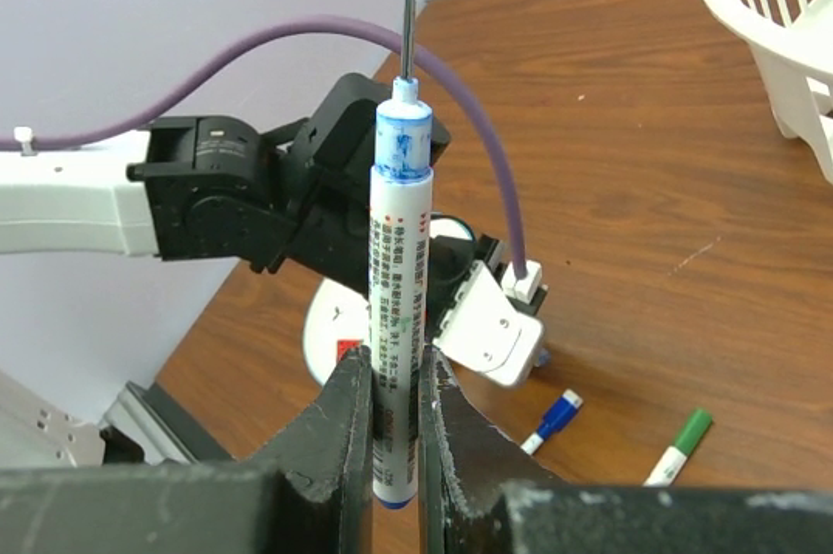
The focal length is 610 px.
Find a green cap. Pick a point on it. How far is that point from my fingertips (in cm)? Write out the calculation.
Where the fingertips would meet: pixel (396, 363), depth ≈ 14.9 cm
Green cap: pixel (697, 423), depth ≈ 38.0 cm
Forward = object depth − fingertip depth = 38.0 − 14.9 = 23.1 cm
Right of the fingertips ≈ 18.7 cm
Down from the fingertips ≈ 6.6 cm
Distance = √(forward² + right² + down²) = √(23.1² + 18.7² + 6.6²) = 30.4 cm
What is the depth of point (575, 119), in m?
0.61
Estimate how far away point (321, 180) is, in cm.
33.3
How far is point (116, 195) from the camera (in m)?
0.31
